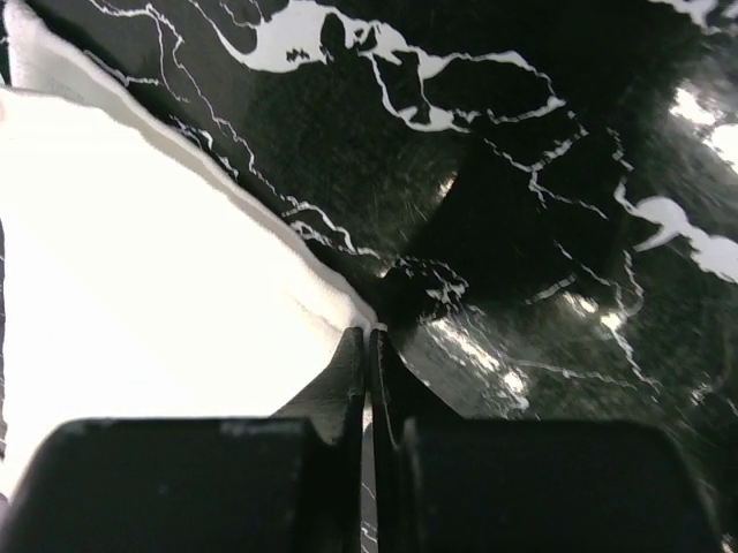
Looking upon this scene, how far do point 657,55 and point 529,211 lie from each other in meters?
0.04

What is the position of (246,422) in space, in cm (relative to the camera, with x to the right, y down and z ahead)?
(-1.0, 1.1, 3.5)

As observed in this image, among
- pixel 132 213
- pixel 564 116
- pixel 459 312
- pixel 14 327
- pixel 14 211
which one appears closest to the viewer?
pixel 564 116

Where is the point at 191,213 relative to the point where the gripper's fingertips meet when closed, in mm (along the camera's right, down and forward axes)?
(-61, -43, 6)

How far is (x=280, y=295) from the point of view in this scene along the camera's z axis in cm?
15.9

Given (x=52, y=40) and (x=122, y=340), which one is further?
(x=122, y=340)

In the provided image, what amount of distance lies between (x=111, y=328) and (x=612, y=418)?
0.710 feet

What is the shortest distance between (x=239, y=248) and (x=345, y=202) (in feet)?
0.15

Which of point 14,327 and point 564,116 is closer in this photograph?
point 564,116

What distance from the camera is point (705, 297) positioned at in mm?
107

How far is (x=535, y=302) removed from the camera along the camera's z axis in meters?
0.13

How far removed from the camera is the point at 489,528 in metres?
0.03

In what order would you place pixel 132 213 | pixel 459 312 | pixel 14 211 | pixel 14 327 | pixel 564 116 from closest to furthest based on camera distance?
1. pixel 564 116
2. pixel 459 312
3. pixel 132 213
4. pixel 14 211
5. pixel 14 327

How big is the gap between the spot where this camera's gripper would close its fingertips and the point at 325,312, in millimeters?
18

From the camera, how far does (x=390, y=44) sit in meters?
0.10

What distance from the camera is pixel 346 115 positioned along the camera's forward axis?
0.12 meters

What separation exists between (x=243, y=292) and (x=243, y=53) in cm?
8.0

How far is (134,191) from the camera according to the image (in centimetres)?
16.0

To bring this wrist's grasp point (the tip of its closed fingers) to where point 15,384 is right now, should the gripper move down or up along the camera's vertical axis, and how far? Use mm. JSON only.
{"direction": "down", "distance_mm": 49}

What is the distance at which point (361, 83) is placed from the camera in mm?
112

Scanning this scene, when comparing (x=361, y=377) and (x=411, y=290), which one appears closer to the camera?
(x=361, y=377)

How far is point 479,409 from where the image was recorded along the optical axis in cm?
15.9

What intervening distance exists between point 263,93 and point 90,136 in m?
0.07

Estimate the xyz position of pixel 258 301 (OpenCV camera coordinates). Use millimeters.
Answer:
(-42, 7, 165)

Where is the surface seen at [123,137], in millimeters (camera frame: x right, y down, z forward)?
(-83, -48, 149)

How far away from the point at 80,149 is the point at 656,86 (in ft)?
0.58

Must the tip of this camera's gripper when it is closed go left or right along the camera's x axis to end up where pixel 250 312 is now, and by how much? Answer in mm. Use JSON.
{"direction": "left", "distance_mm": 45}
